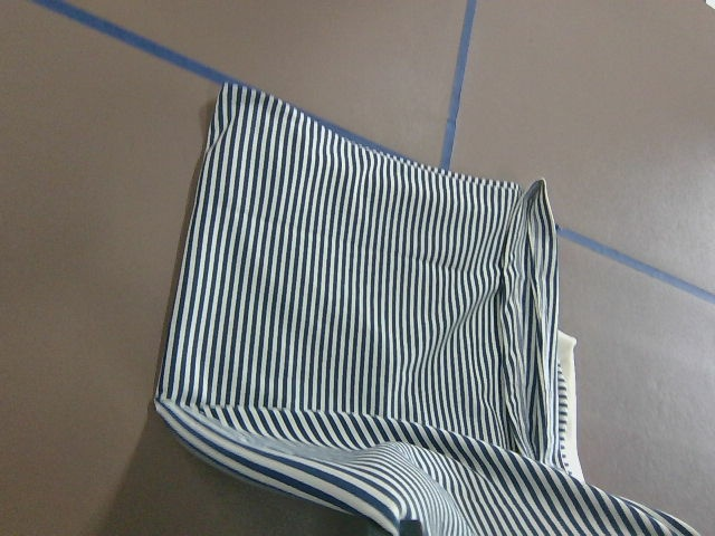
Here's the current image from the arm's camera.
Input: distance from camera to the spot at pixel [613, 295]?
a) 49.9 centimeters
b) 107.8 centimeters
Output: a
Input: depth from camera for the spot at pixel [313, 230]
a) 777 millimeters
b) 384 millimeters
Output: b
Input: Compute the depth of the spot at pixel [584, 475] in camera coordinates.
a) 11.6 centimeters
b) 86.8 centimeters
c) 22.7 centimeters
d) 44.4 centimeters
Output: d
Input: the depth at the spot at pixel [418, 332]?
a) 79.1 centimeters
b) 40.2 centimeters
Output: b
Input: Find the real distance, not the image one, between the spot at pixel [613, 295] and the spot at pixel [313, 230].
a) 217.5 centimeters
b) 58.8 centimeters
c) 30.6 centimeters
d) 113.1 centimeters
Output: c
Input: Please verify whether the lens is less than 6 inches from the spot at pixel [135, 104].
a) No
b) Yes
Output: a
